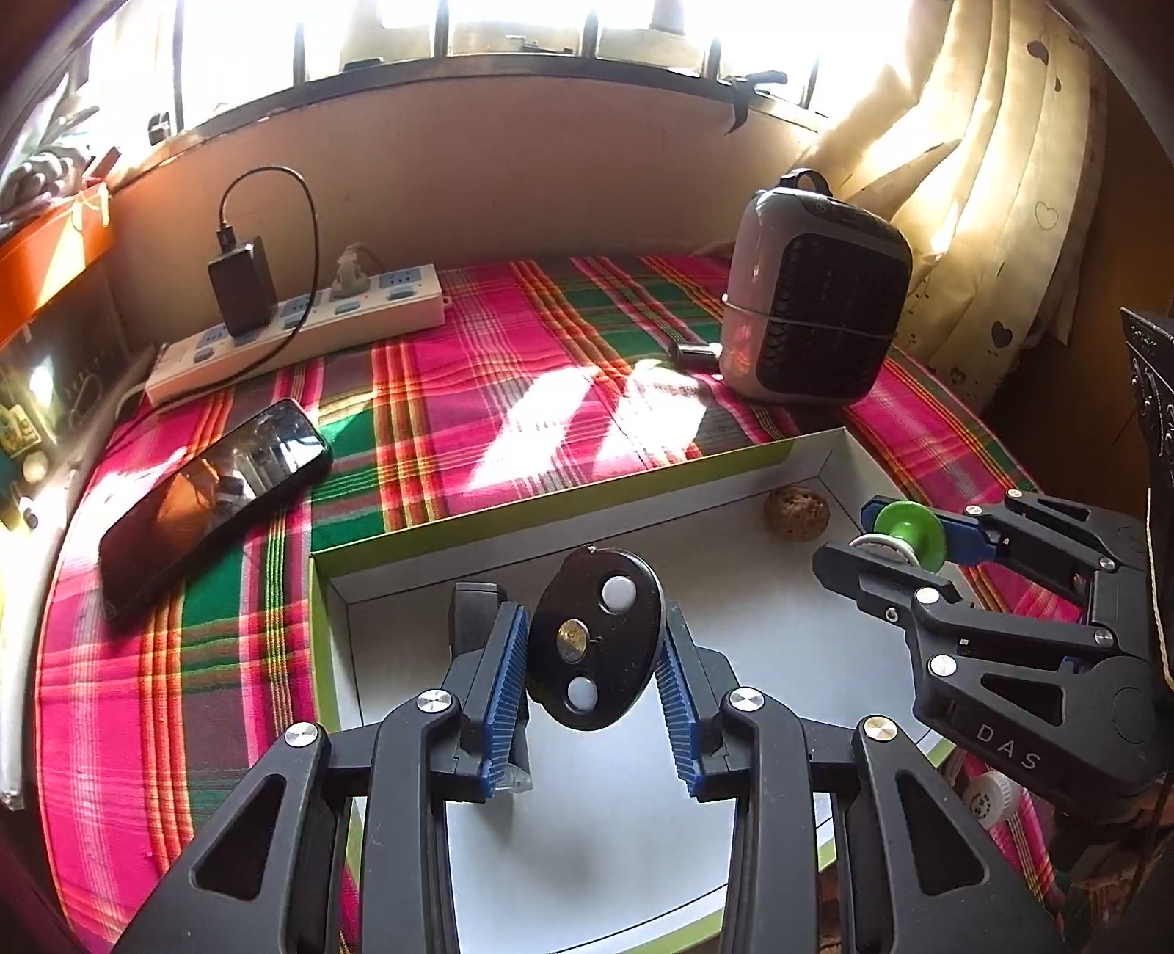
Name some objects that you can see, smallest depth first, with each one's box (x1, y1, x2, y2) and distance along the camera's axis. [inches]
portable speaker: [720, 170, 912, 404], 8.0 in
black power adapter: [208, 225, 277, 338], 8.6 in
white power strip: [145, 265, 444, 407], 10.8 in
white plug: [330, 245, 371, 300], 10.9 in

